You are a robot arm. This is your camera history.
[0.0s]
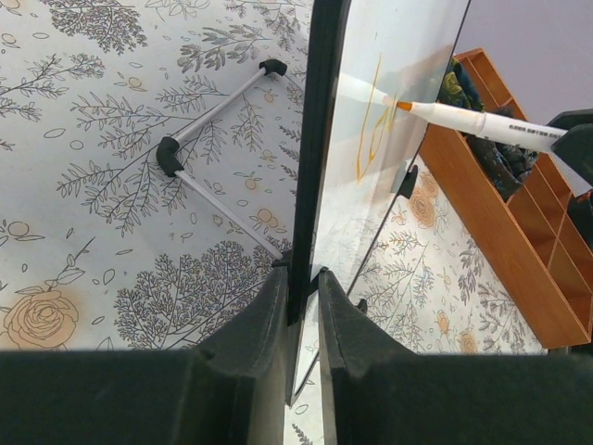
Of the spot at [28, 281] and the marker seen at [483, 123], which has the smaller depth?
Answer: The marker seen at [483, 123]
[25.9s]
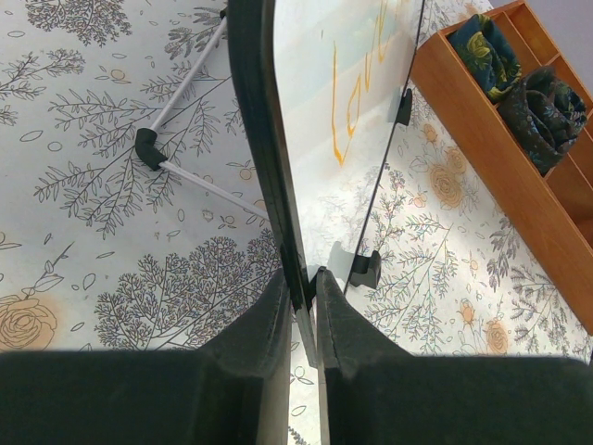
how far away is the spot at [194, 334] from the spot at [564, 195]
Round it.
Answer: 43 centimetres
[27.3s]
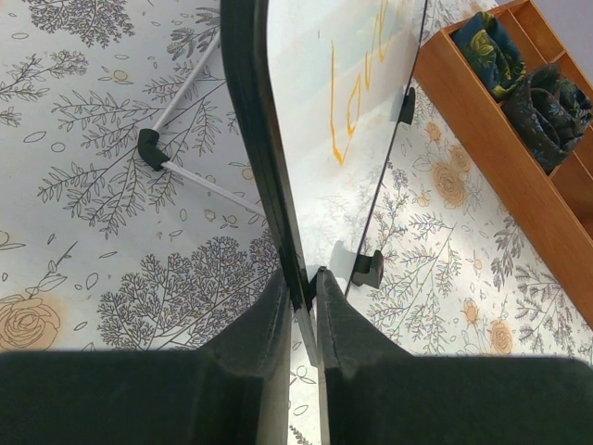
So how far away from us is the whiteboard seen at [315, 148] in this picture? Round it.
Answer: 11 centimetres
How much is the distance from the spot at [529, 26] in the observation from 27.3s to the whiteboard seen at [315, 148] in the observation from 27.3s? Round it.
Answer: 57 centimetres
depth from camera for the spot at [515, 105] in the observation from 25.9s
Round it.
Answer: 36 centimetres
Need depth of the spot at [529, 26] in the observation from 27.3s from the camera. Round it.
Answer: 52 centimetres
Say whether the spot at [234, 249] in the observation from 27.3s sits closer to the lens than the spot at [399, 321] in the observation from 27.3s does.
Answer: Yes
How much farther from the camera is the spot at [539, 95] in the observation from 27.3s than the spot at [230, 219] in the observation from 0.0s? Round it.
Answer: 13 centimetres
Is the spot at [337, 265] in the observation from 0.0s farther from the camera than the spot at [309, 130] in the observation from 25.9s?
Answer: Yes
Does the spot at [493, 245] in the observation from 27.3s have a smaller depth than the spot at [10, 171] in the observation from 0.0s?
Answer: No
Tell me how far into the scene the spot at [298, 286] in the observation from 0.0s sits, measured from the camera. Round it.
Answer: 12 centimetres
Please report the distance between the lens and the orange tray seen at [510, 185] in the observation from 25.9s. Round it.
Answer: 39 centimetres
